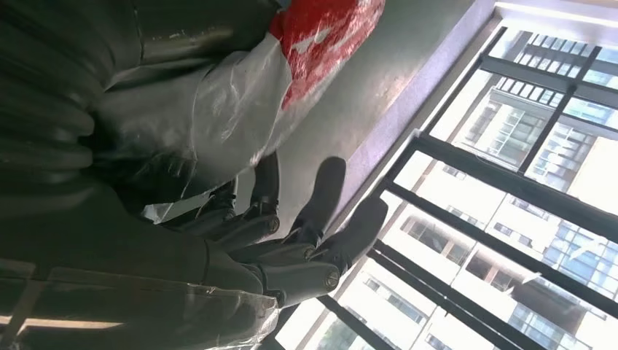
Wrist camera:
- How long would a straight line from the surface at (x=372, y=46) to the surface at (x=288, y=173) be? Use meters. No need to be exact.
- about 0.29 m
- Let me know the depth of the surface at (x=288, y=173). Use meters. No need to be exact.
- about 0.58 m
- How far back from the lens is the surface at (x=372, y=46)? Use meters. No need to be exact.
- about 0.60 m
